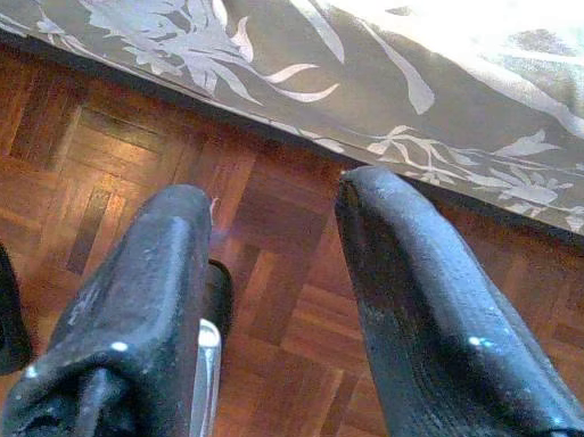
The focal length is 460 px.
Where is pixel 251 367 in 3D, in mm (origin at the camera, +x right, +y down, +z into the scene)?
(-62, 221, 675)

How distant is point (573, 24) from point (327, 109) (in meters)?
0.172

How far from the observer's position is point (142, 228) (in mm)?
70

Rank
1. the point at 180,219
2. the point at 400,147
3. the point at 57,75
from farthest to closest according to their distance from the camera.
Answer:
1. the point at 57,75
2. the point at 400,147
3. the point at 180,219

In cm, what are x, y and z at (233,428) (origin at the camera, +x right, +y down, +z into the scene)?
(-8.8, 31.6, 67.7)

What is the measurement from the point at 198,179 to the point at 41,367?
610 mm

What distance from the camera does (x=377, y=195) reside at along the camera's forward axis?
0.081m

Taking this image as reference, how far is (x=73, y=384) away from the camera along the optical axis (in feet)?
0.194

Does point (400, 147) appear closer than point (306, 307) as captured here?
Yes

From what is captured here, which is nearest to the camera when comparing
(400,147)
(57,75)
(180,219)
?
(180,219)

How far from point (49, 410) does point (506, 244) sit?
728 millimetres

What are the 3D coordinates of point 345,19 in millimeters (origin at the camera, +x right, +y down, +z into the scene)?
(30, -112, 263)

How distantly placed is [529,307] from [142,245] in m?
0.756

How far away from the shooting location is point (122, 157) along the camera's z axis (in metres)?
0.647

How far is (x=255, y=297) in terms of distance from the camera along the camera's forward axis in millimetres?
671

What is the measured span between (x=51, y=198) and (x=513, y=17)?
2.002ft

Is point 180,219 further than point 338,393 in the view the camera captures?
No

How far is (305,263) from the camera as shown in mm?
674

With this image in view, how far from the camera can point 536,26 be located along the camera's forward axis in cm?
25.4

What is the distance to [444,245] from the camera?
67 mm

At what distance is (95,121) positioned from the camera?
2.107 feet

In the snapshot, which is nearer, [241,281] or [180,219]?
[180,219]

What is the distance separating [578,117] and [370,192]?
260 mm
